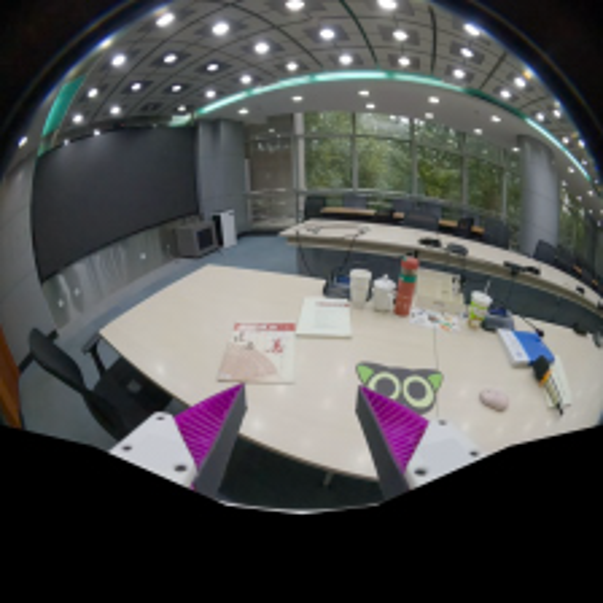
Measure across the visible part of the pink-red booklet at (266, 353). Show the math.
Real size ≈ 20.9 cm
Edges: (224, 353), (292, 353)
Apparent size = 292 - 224 = 68 px
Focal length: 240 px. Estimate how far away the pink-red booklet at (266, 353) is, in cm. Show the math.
Depth = focal length * real size / apparent size = 240 * 20.9 / 68 = 73.8 cm
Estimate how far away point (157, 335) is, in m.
0.768
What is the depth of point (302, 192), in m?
5.062
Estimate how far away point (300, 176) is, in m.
4.952
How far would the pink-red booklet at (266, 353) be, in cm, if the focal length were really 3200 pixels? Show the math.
Depth = focal length * real size / apparent size = 3200 * 20.9 / 68 = 983.5 cm
